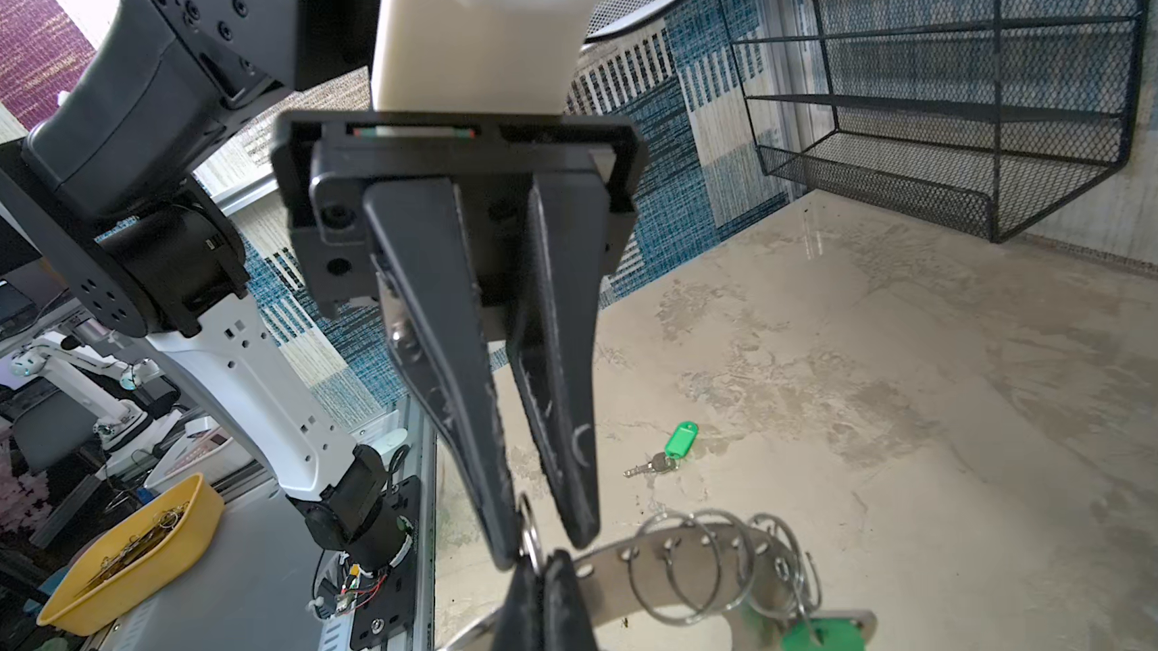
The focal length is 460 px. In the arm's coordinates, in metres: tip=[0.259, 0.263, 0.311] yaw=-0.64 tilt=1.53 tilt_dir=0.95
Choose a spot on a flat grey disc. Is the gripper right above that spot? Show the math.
Flat grey disc: at (601, 562)
Where the gripper would land: below the image
Error right in the image ~ 0.013 m
Error up in the image ~ 0.008 m
Image right, in the arm's axes = (cos(yaw), sin(yaw)) = (cos(-0.64), sin(-0.64)) = (0.802, -0.597)
Image up, in the arm's axes = (-sin(yaw), cos(yaw)) = (0.597, 0.802)
Move = error right * image right + error up * image up = 0.013 * (0.802, -0.597) + 0.008 * (0.597, 0.802) = (0.015, -0.001) m
Goal = tip + move = (0.259, 0.263) + (0.015, -0.001) = (0.274, 0.262) m
Length of the move = sqrt(0.015**2 + (-0.001)**2) = 0.015 m
Lined up (within 0.02 m)? 0.015 < 0.02, so yes
